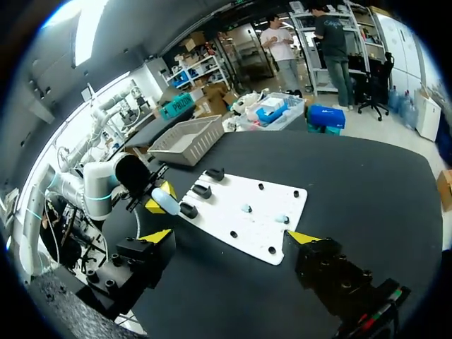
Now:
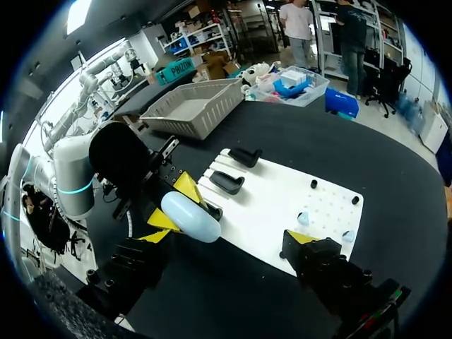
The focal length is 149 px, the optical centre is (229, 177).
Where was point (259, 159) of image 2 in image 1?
[225, 175]
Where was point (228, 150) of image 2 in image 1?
[205, 170]
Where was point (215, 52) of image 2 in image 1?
[213, 84]
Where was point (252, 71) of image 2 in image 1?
[241, 102]
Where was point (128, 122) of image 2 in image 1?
[138, 154]
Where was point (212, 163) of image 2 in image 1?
[196, 181]
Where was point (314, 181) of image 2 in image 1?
[261, 184]
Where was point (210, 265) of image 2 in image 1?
[189, 246]
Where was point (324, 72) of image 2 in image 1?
[317, 89]
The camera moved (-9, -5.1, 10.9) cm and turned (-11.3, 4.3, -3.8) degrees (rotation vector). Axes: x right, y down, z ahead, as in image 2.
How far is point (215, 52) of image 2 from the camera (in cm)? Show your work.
Same point in image 1: (213, 84)
Lens distortion: too large to triangulate
Depth by eye ≈ 223.5 cm
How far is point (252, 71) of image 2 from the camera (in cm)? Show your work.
Same point in image 1: (241, 102)
Lens distortion: too large to triangulate
Depth by eye ≈ 84.3 cm
